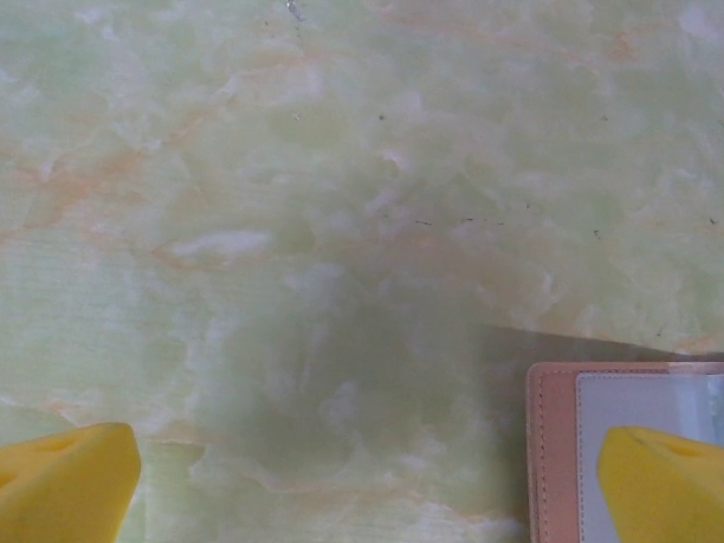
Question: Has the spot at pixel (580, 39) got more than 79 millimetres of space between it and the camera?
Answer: yes

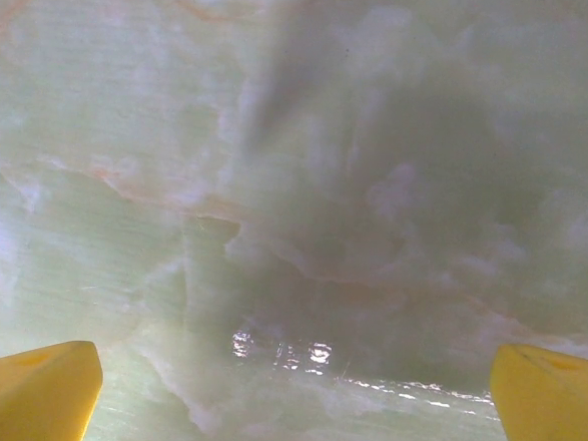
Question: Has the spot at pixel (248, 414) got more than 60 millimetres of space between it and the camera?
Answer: yes

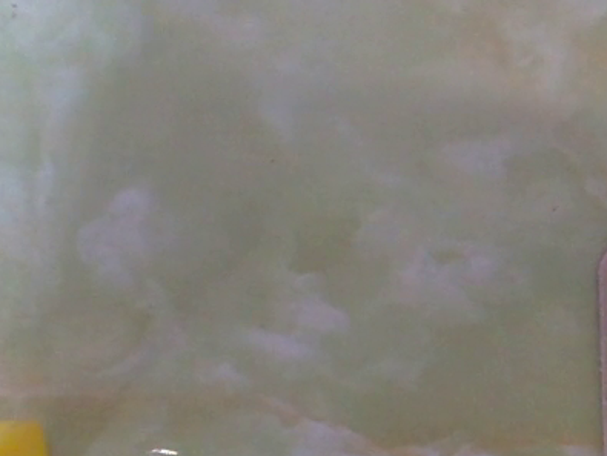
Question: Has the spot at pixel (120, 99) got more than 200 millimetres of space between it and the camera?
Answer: no

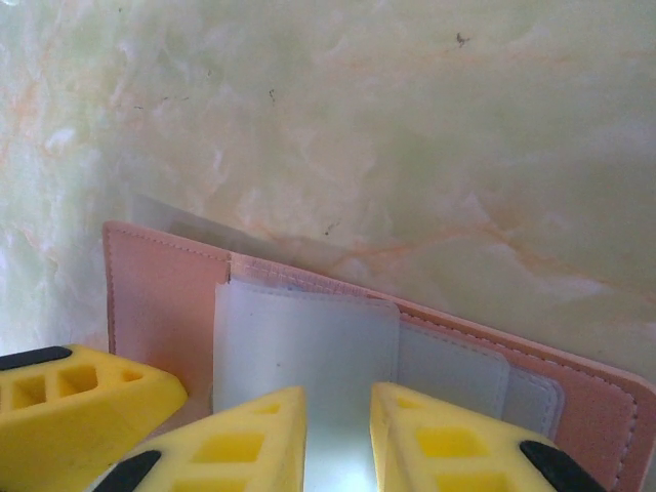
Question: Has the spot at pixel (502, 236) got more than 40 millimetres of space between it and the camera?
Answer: yes

